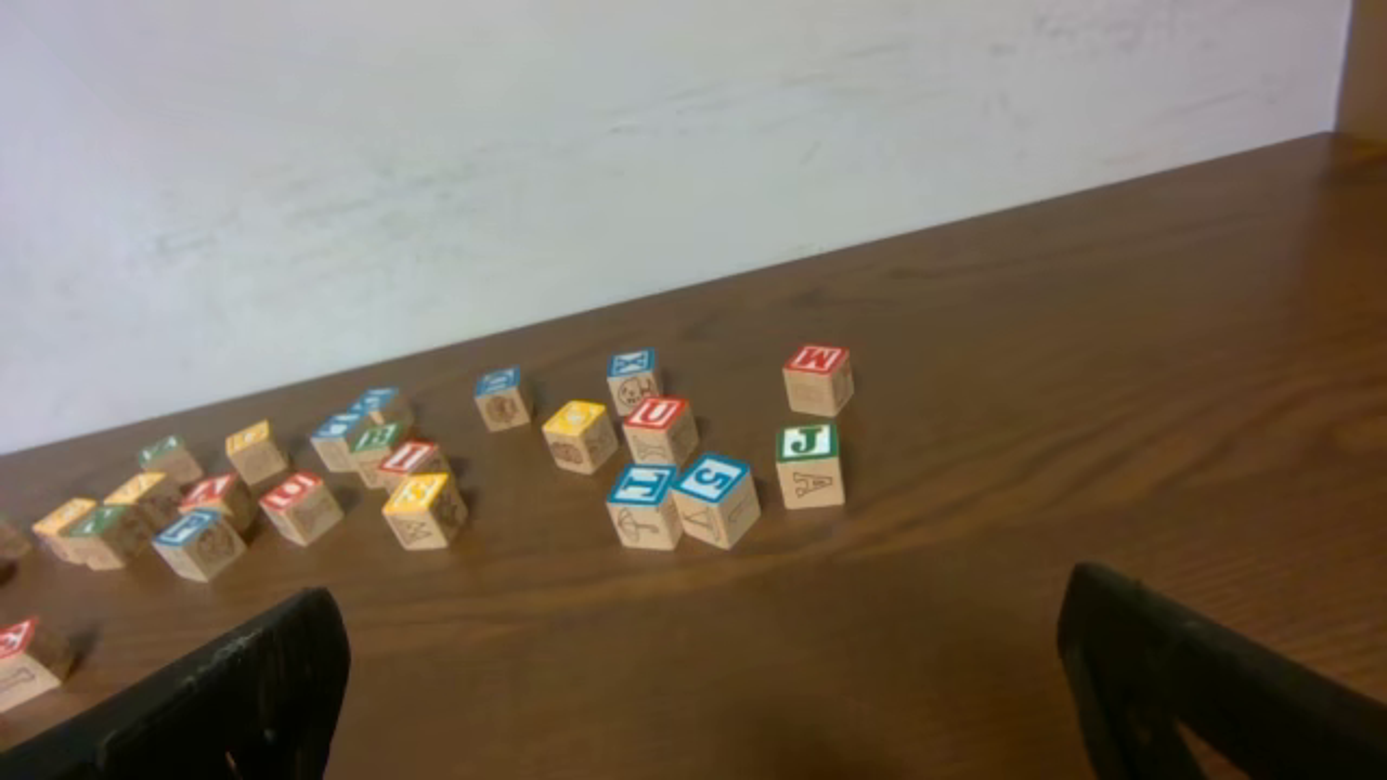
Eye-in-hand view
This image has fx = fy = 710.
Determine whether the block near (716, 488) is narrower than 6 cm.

yes

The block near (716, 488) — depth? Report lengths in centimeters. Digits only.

33.5

